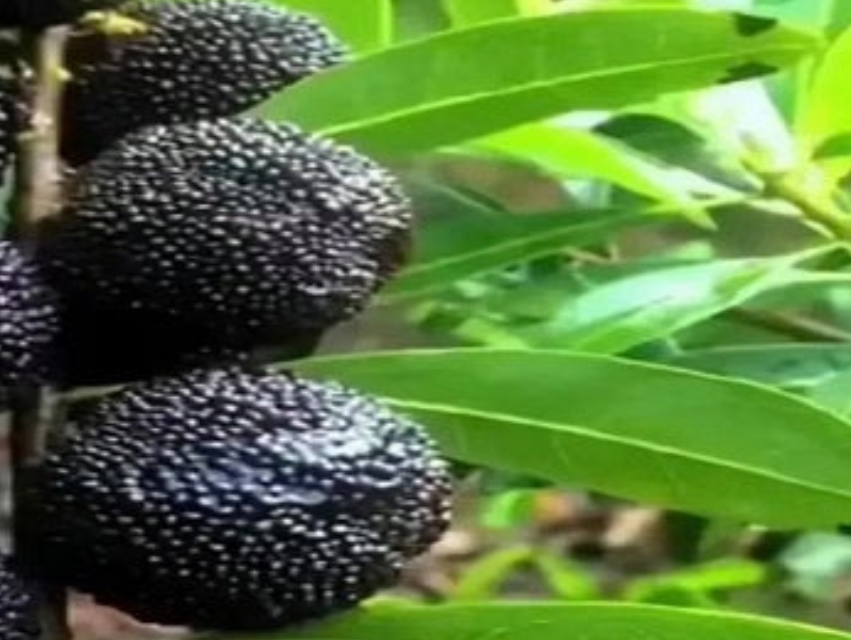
**Question:** i need the depth for the surface at (505, 67)
**Answer:** ~31.1 cm.

**Question:** Estimate the distance from the camera to the green leaf at (532, 72).
**Answer:** ~31.1 cm.

**Question:** So how far away from us is the surface at (207, 574) in this picture?
**Answer:** ~28.9 cm.

**Question:** what depth is the surface at (475, 397) at
**Answer:** ~31.7 cm.

**Question:** Find the distance between the surface at (475, 397) and the green leaf at (532, 72).
**Answer:** ~2.7 cm.

